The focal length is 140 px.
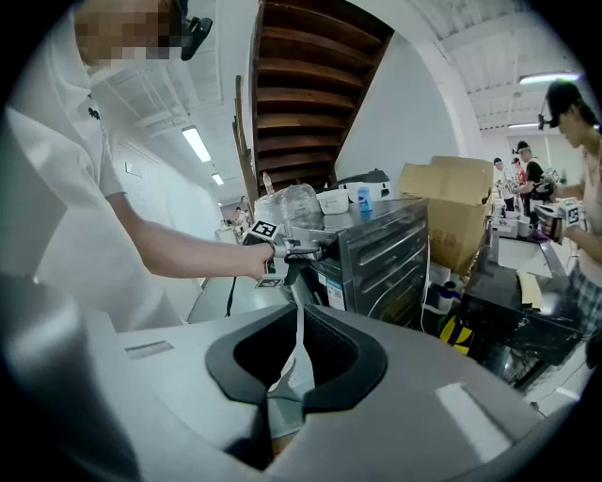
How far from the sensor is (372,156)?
1533 millimetres

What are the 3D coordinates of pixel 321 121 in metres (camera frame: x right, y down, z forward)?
(0.238, -1.359, 1.403)

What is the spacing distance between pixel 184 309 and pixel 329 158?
9.345 feet

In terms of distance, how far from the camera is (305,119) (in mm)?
1325

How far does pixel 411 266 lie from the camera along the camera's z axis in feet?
1.569

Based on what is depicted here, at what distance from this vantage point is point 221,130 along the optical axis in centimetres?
195.0

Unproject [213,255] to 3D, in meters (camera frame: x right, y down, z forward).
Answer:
(-0.174, 0.037, 0.254)

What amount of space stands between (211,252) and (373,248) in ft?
1.299

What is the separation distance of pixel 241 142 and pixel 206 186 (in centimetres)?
273.9

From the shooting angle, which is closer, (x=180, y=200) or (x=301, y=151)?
(x=301, y=151)

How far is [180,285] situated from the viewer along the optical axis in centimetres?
142.3

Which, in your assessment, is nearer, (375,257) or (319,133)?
(375,257)

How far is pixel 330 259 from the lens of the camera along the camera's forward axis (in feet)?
1.210

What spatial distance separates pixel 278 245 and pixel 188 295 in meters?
2.038

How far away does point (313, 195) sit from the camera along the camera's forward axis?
125.8 centimetres

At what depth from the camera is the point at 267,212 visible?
3.979 feet

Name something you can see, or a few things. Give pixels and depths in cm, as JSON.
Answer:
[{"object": "washing machine", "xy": [376, 255], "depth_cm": 37.6}]

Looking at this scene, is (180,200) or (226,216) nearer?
(180,200)
